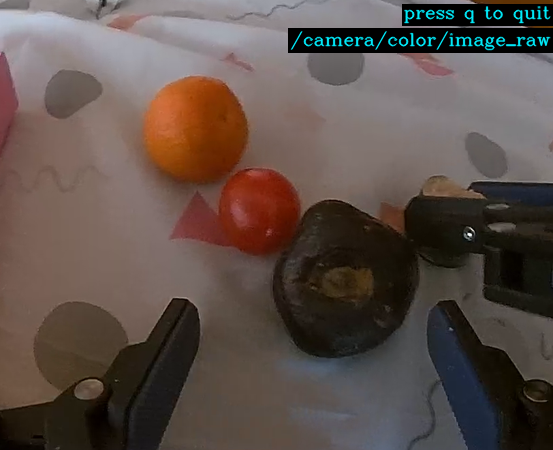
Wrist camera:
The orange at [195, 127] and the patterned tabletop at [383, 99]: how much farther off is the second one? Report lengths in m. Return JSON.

{"estimate_m": 0.075}

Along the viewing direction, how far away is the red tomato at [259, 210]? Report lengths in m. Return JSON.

{"estimate_m": 0.138}

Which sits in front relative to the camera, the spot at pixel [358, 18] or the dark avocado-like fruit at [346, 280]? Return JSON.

{"estimate": "dark avocado-like fruit at [346, 280]"}

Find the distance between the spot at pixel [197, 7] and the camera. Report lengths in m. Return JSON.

{"estimate_m": 0.242}

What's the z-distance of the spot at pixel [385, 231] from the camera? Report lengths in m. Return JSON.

{"estimate_m": 0.129}

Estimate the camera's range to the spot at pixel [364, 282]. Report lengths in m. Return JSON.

{"estimate_m": 0.124}

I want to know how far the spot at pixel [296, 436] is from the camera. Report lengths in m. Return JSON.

{"estimate_m": 0.114}

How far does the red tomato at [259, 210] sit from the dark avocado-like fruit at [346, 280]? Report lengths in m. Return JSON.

{"estimate_m": 0.037}

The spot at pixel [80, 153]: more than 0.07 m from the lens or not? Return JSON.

{"estimate": true}

